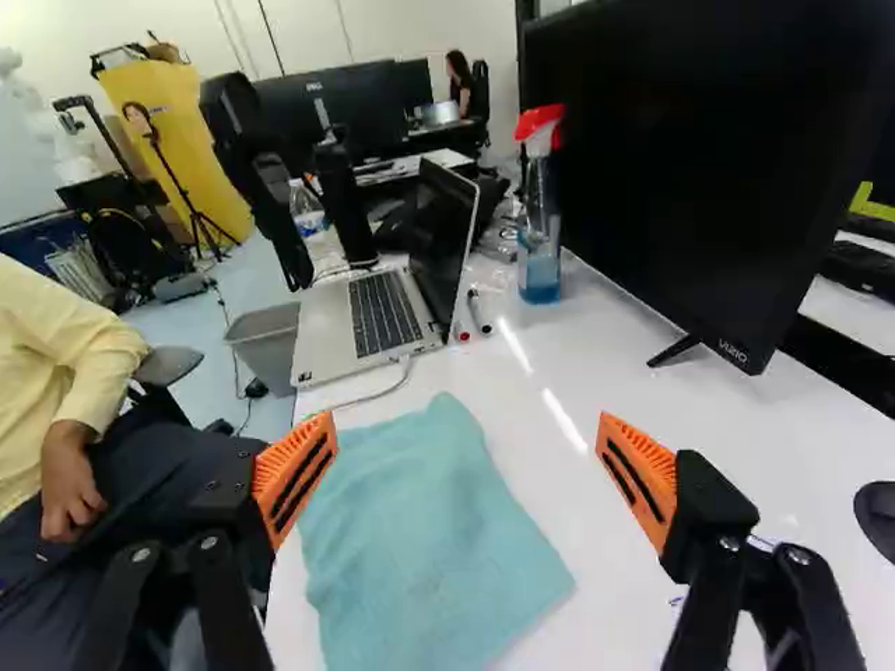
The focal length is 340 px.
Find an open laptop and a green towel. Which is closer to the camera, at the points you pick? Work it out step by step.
Open laptop: pixel (371, 315), depth ≈ 57.9 cm
Green towel: pixel (421, 547), depth ≈ 26.3 cm
Depths: 26.3 < 57.9
Answer: green towel
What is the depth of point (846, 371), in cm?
36.9
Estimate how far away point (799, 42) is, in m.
0.214
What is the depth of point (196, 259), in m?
3.447
